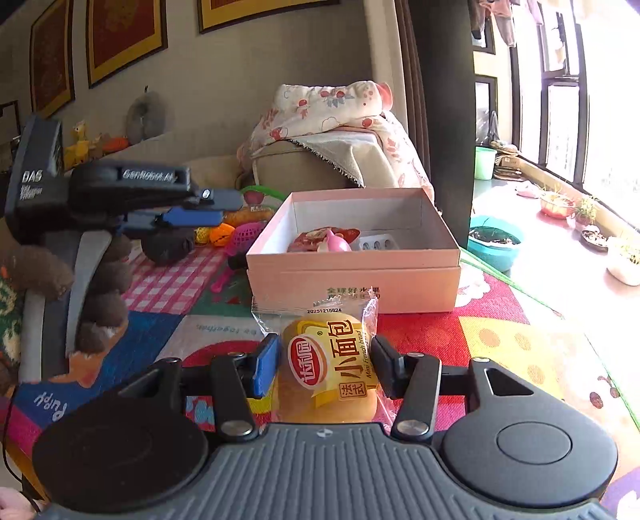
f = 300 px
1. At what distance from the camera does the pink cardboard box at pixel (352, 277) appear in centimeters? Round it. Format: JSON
{"result_cm": 26}
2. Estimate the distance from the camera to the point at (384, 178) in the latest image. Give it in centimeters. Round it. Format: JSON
{"result_cm": 51}
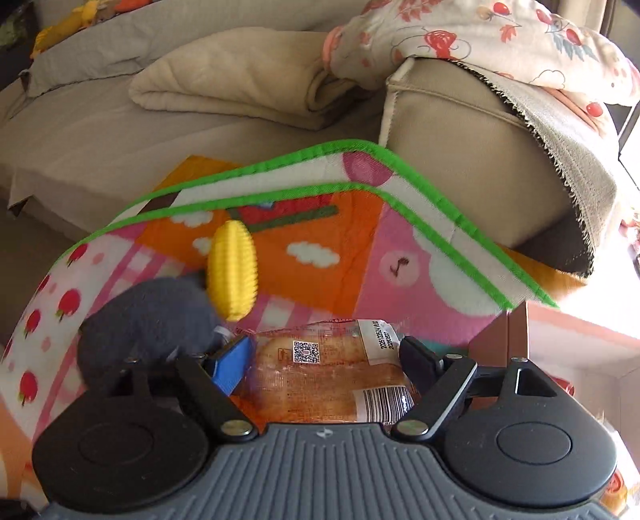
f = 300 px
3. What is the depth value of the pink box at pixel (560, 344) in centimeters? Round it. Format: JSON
{"result_cm": 15}
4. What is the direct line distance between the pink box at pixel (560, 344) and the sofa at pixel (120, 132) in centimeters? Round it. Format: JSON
{"result_cm": 75}
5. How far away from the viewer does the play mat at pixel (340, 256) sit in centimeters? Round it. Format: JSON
{"result_cm": 23}
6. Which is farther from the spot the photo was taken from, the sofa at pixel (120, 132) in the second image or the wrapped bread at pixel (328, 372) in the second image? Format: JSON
{"result": "sofa"}
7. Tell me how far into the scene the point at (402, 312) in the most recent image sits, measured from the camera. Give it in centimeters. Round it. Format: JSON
{"result_cm": 21}
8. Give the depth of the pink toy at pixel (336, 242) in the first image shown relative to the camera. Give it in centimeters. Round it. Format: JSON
{"result_cm": 35}
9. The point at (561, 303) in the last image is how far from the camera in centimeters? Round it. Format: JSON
{"result_cm": 23}
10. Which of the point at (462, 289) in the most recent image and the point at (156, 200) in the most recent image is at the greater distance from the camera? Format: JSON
{"result": "point at (156, 200) in the most recent image"}
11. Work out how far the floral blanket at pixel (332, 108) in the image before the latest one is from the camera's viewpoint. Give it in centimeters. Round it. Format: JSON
{"result_cm": 55}
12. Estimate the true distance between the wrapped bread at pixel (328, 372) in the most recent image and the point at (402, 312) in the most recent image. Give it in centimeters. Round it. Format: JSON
{"result_cm": 11}
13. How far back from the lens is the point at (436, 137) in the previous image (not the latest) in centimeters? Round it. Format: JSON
{"result_cm": 90}
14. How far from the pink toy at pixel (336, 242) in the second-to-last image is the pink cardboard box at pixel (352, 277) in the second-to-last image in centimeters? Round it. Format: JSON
{"result_cm": 10}
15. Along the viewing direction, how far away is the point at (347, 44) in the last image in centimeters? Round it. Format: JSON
{"result_cm": 27}
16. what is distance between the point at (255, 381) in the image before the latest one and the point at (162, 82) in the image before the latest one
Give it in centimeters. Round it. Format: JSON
{"result_cm": 173}
